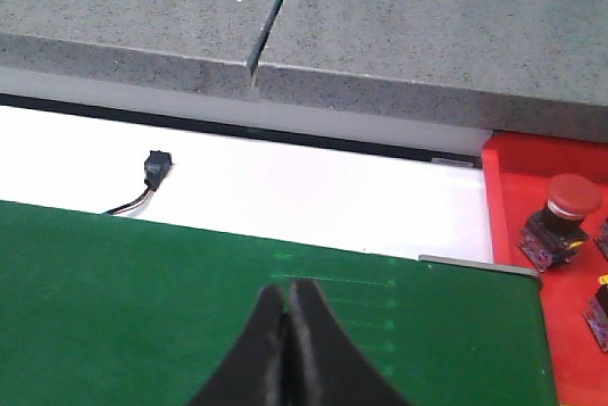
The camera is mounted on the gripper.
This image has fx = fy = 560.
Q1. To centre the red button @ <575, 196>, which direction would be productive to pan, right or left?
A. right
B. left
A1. A

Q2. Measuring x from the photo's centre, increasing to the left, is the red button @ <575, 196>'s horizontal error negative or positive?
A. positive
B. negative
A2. B

